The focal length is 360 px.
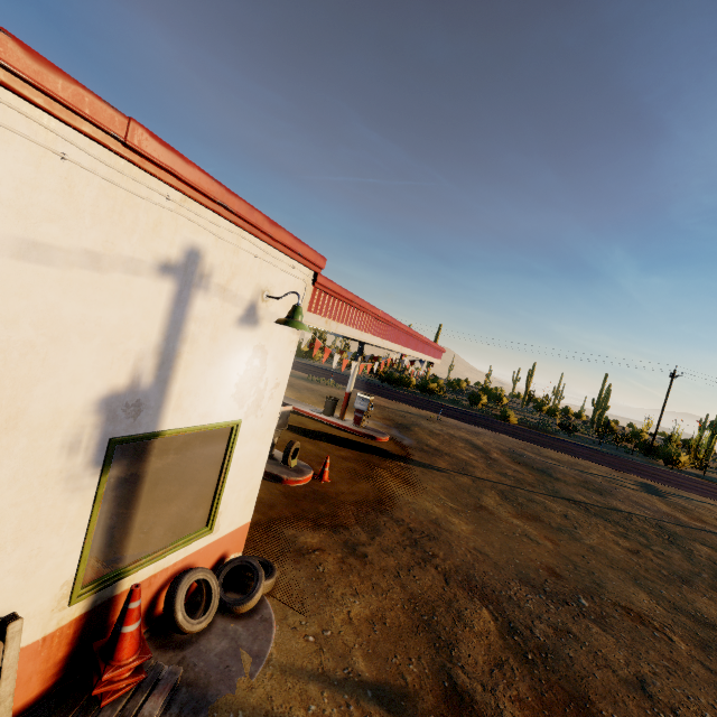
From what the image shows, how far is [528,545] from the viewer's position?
367 inches

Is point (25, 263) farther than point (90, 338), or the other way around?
point (90, 338)

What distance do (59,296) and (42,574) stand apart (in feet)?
7.57

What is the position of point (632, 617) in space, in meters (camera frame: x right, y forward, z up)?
(5.48, 7.17, -5.19)

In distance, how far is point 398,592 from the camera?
20.1ft

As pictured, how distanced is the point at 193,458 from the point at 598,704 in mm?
6379

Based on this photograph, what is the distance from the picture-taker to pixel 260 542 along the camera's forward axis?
21.2ft

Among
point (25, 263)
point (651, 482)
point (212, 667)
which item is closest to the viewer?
point (25, 263)

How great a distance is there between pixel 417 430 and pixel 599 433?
114ft

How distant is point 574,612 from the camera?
6922mm

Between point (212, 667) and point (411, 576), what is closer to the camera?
point (212, 667)

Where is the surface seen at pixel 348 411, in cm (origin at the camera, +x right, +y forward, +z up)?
(-53, 2012, -299)

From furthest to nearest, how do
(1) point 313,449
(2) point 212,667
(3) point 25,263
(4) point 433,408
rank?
(4) point 433,408
(1) point 313,449
(2) point 212,667
(3) point 25,263

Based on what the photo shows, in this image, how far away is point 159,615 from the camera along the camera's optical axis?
4.36m

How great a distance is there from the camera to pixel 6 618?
2.73 metres

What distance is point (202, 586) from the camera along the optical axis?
4695 mm

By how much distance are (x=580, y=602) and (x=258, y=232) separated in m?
9.13

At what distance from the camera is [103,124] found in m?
2.45

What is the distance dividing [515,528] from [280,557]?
713 centimetres

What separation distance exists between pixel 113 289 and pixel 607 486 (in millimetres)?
20978

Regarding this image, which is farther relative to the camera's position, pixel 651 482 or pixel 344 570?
pixel 651 482

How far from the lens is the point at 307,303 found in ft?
18.1

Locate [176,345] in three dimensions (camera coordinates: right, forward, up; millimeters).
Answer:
(-1805, 3555, 128)
